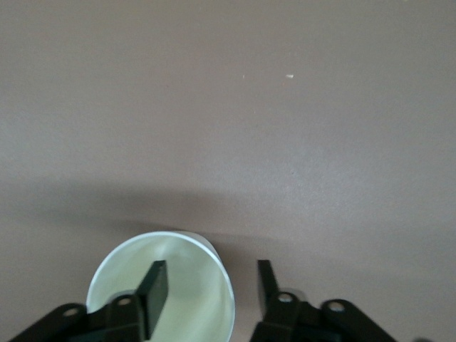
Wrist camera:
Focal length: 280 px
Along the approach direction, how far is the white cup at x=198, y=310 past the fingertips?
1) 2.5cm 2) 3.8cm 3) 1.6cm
2)
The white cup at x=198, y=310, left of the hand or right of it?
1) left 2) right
1)
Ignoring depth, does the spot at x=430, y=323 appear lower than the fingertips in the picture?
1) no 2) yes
2)
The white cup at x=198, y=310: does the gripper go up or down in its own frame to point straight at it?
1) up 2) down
2)
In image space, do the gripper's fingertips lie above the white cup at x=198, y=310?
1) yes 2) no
1)
